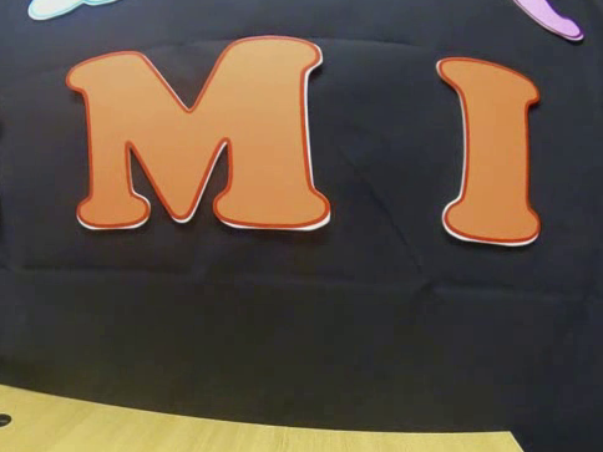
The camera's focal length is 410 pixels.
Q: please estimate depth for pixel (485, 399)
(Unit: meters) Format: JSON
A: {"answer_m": 0.589}
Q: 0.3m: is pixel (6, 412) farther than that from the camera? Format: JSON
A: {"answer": true}
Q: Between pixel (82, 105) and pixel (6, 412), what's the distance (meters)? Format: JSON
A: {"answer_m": 0.668}
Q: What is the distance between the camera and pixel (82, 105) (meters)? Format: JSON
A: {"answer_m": 0.535}
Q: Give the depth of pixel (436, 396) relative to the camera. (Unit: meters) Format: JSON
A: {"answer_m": 0.592}
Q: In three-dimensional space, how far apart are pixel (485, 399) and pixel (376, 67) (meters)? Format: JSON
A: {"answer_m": 0.600}
